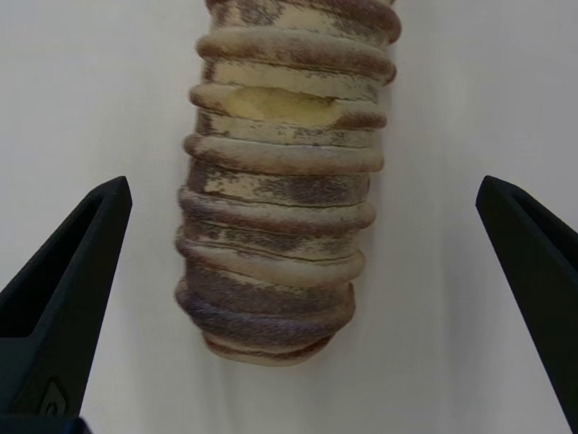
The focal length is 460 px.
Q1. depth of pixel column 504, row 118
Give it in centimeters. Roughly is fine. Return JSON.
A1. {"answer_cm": 18}

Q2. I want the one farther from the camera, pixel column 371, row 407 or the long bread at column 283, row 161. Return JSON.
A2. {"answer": "pixel column 371, row 407"}

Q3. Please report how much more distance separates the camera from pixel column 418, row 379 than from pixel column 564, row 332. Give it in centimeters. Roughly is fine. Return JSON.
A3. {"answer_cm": 12}

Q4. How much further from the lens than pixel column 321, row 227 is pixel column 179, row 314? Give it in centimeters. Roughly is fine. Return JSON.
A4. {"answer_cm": 6}

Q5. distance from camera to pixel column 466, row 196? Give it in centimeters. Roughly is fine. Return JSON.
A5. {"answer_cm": 19}

